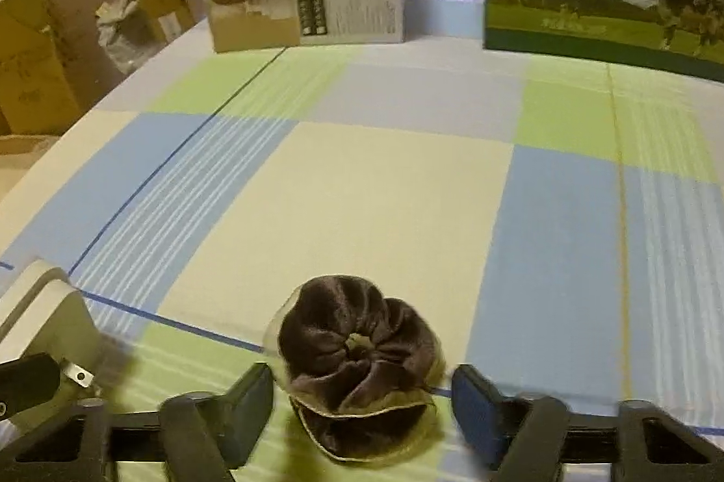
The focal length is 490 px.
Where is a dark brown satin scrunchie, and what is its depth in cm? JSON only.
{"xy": [355, 361], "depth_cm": 15.7}
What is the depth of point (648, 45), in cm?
34.7
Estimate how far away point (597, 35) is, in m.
0.35
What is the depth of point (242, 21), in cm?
39.9
